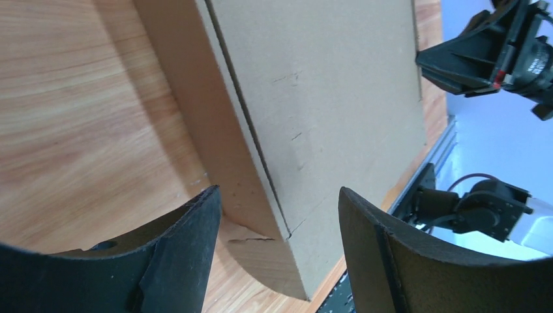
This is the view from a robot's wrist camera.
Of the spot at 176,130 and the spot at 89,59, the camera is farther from the spot at 176,130.
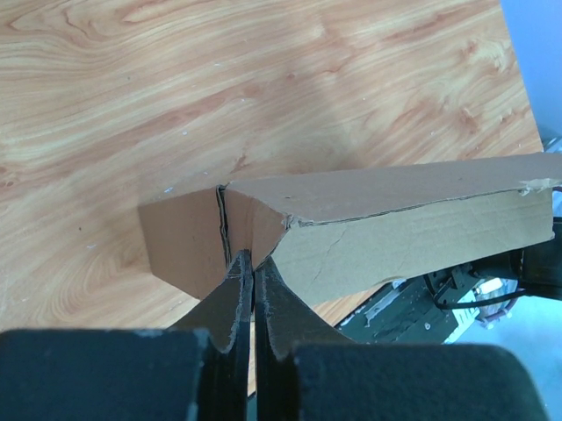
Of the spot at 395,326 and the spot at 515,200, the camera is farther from the spot at 395,326.
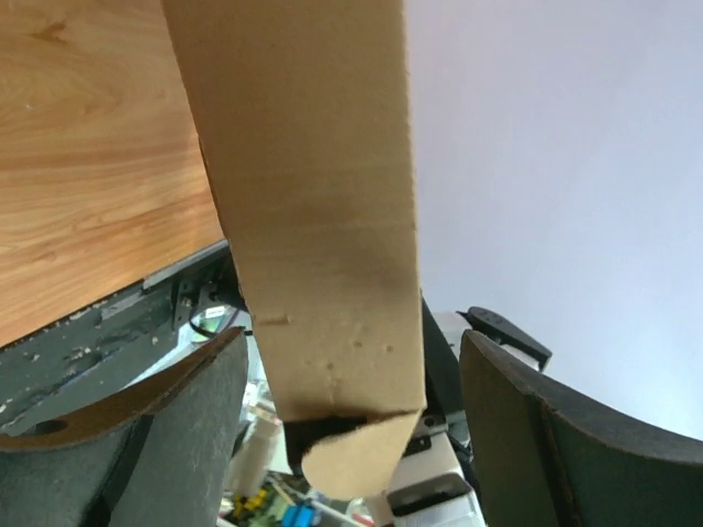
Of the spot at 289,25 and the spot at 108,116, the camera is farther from the spot at 108,116.
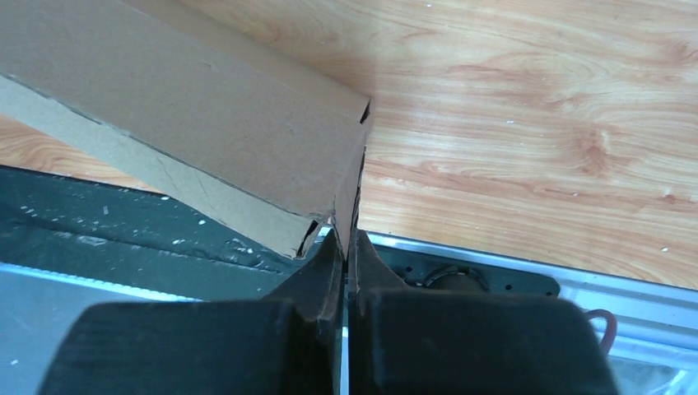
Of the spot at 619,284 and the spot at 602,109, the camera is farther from the spot at 619,284.
